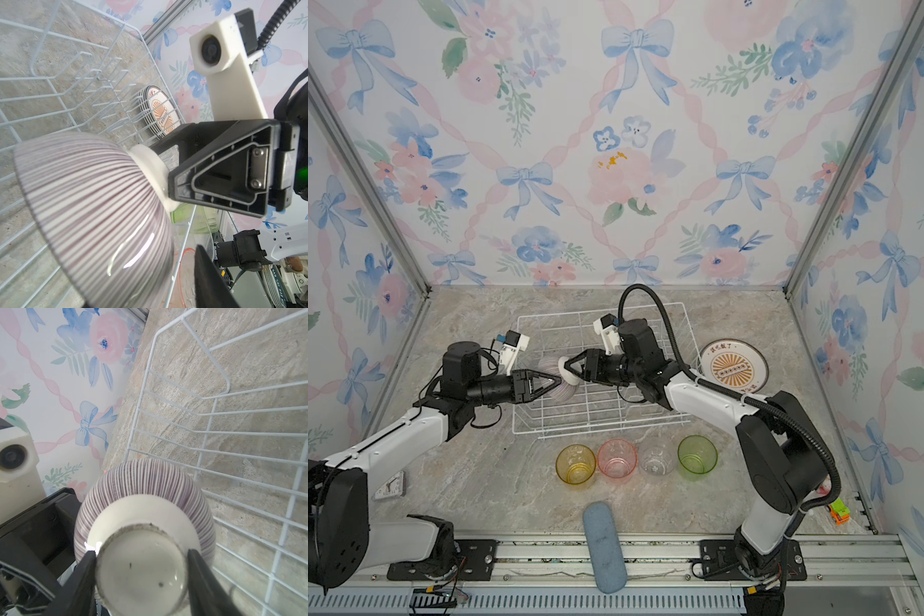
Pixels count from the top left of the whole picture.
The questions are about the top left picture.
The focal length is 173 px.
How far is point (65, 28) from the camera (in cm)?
36.1
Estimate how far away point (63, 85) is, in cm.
30.7
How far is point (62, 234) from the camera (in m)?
0.05
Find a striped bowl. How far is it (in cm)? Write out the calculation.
Position in the image: (95, 203)
Edges: (49, 247), (154, 190)
Apparent span = √((154 - 49)² + (247 - 190)²) = 119 px
Physical span ≈ 4.6 cm
Depth = focal length · physical span / apparent span = 173 · 4.6 / 119 = 6.7 cm
